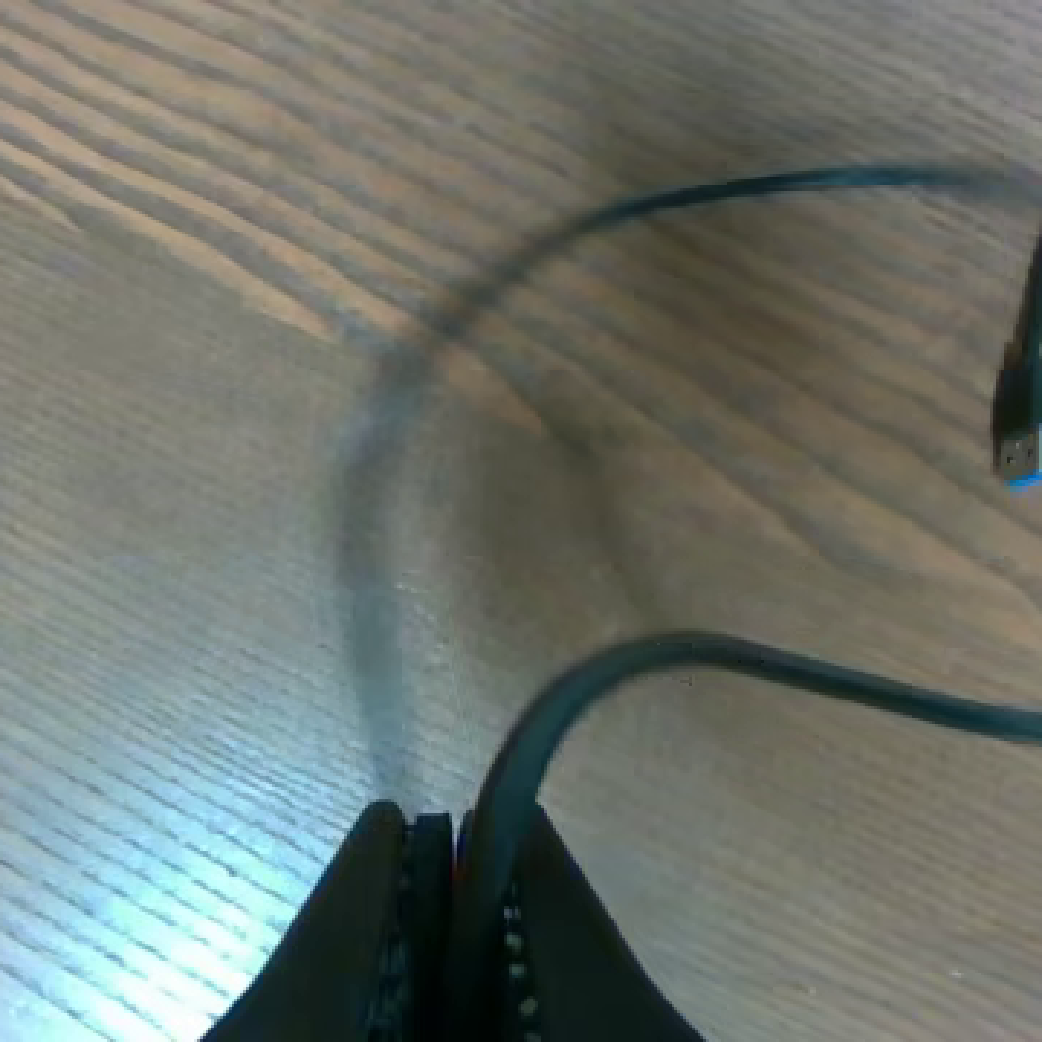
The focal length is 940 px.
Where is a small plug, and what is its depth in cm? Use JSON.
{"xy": [1023, 418], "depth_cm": 24.7}
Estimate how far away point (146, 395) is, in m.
0.242
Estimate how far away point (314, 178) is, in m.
0.250
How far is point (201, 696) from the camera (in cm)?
23.4
